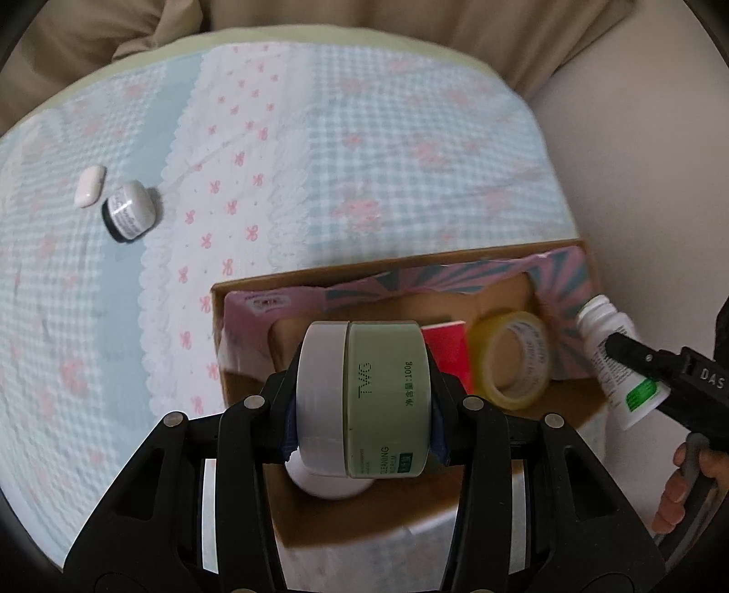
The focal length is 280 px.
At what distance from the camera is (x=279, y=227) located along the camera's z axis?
0.911ft

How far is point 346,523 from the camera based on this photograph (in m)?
0.142

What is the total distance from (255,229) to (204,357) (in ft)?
0.458

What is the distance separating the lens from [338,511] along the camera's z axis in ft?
0.513

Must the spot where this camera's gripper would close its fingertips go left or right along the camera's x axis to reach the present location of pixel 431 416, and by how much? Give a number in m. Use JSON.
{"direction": "right", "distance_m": 0.023}

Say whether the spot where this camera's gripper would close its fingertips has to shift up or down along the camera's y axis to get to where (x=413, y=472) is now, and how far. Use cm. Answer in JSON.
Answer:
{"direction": "down", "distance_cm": 3.5}

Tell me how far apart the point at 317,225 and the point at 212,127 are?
20.4cm

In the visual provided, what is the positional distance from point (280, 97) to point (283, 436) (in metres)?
0.388

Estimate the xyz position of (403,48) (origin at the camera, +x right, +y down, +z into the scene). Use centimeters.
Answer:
(7.2, -43.3, 37.6)

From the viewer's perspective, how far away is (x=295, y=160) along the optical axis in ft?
0.957

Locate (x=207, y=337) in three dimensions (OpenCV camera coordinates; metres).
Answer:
(-0.149, 0.051, 0.235)

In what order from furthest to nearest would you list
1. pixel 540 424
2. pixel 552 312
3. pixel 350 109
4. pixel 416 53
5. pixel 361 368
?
pixel 416 53, pixel 350 109, pixel 552 312, pixel 361 368, pixel 540 424

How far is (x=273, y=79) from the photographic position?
309 mm

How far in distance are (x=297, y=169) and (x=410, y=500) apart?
0.334m

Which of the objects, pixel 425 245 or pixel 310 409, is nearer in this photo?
pixel 310 409

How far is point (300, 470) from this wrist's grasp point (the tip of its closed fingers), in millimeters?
122

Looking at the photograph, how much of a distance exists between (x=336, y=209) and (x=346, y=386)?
23.2cm

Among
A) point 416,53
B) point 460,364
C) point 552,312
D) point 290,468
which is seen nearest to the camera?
point 290,468

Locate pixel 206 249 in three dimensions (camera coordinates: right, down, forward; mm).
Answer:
(-164, -36, 257)

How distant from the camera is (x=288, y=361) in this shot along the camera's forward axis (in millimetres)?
241

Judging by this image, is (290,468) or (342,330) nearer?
(342,330)

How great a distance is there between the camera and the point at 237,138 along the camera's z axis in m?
0.285

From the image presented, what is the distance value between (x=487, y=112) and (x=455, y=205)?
22.0 cm

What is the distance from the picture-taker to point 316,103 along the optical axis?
0.311 meters

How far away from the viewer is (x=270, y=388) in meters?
0.088

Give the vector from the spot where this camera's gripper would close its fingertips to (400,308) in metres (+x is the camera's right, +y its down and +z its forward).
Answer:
(0.035, -0.012, 0.131)

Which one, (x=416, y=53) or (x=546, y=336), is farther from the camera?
(x=416, y=53)
